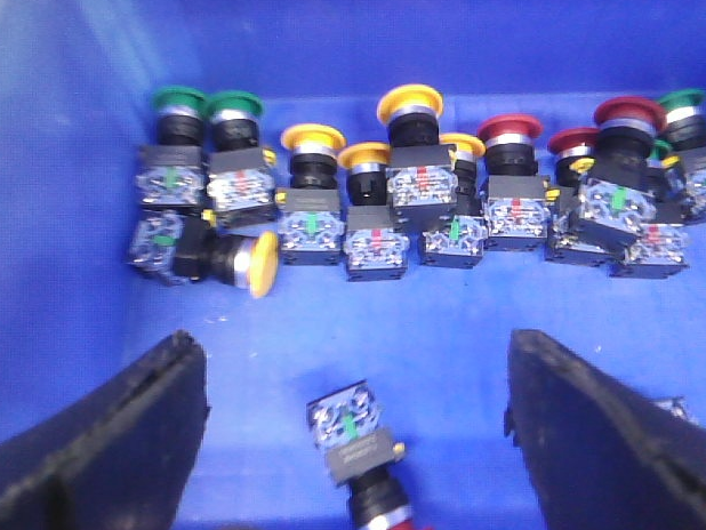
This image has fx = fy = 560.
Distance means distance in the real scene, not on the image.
Between the spot at pixel (x=442, y=314) and the spot at pixel (x=598, y=88), the distance is 19 cm.
The distance between the lens and the spot at pixel (x=406, y=136) is 31 cm.
Looking through the camera, the spot at pixel (x=598, y=88) is about 37 cm away.
Taking depth into account, the spot at pixel (x=261, y=292) and the spot at pixel (x=256, y=516) are 11 cm apart.
The depth of the spot at pixel (x=442, y=314) is 33 cm.
In this photo, of the spot at pixel (x=142, y=66) and the spot at pixel (x=33, y=280), the more distant one is the spot at pixel (x=142, y=66).
From where the picture was taken, the spot at pixel (x=261, y=292) is about 32 cm away.
